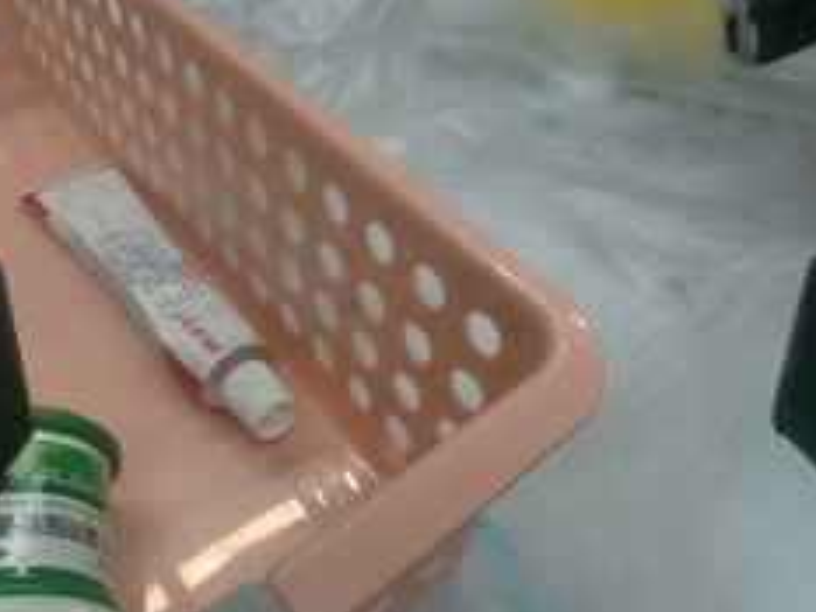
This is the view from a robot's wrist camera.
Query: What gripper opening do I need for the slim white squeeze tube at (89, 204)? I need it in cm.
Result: 2.1 centimeters
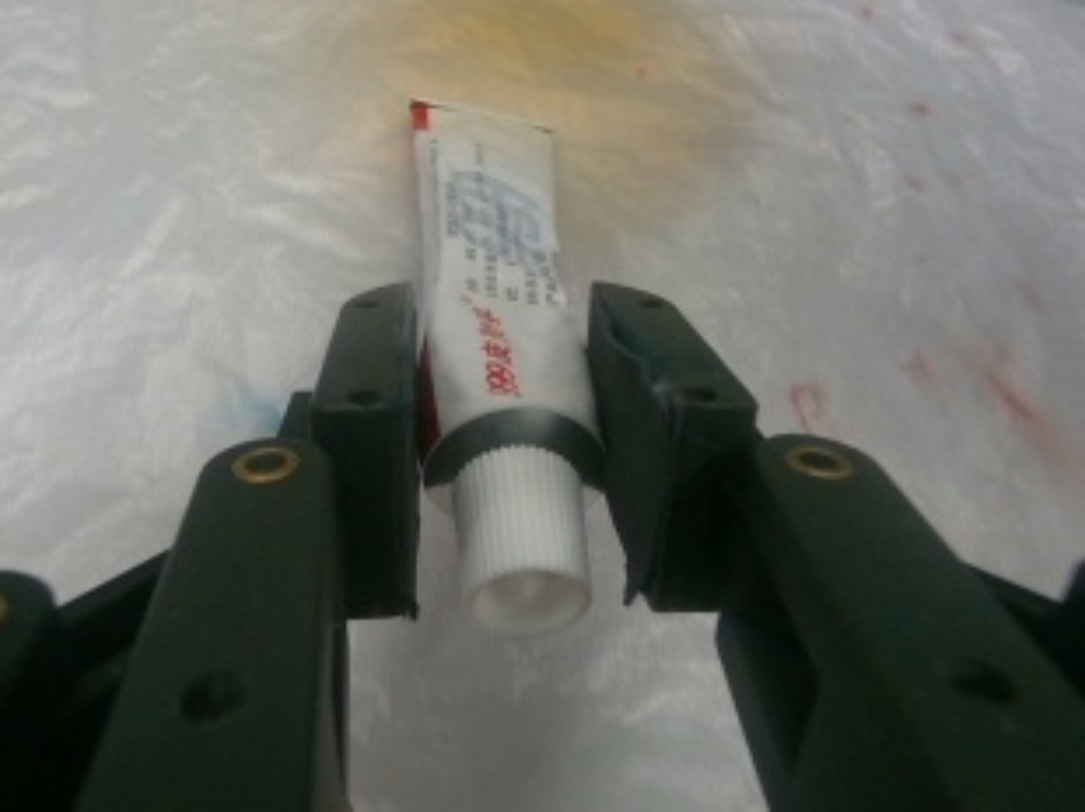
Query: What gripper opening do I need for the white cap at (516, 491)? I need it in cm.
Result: 1.4 centimeters
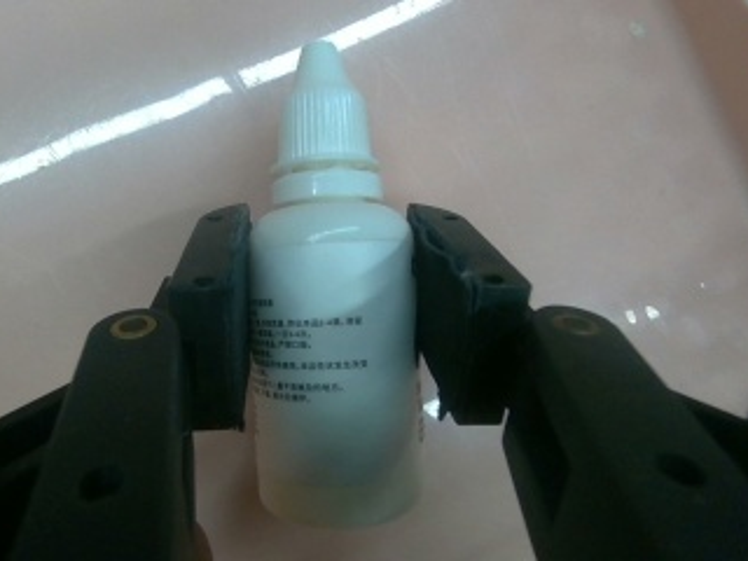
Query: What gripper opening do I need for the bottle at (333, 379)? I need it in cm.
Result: 2.7 centimeters
